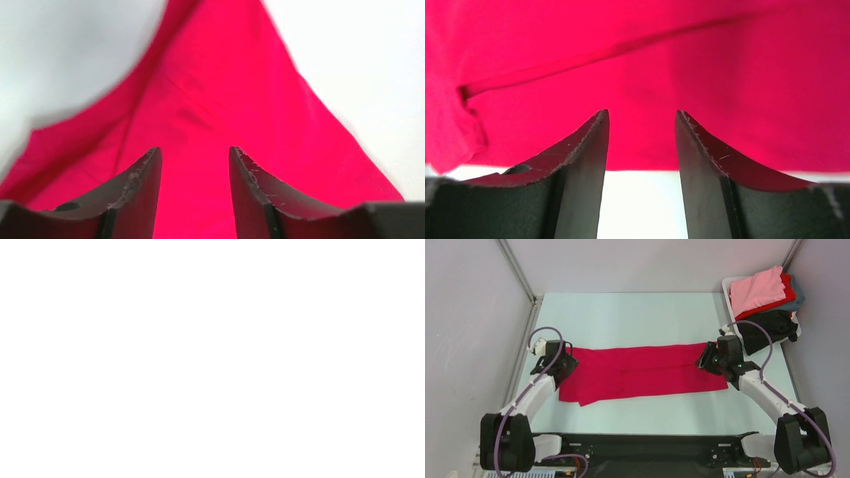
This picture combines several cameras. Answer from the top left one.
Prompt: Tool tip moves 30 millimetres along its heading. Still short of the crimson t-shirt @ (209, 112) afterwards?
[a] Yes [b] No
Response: a

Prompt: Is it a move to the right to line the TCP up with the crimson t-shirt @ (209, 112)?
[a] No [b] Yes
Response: b

